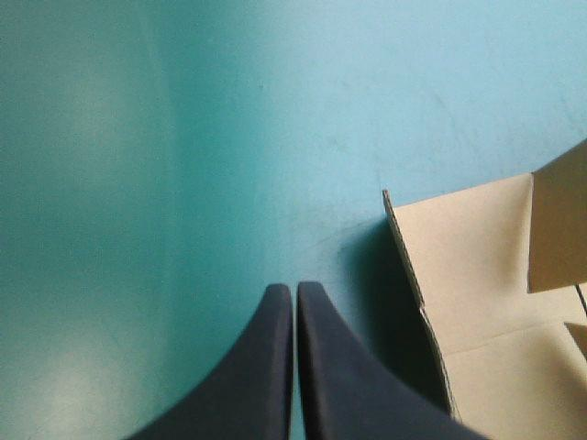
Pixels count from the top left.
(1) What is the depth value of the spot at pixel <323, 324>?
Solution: It's 9 cm away.
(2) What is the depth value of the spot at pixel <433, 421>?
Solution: It's 6 cm away.
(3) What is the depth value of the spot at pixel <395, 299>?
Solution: It's 32 cm away.
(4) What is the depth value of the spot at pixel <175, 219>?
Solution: It's 33 cm away.
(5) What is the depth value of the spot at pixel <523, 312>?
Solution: It's 31 cm away.
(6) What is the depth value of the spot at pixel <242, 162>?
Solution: It's 34 cm away.
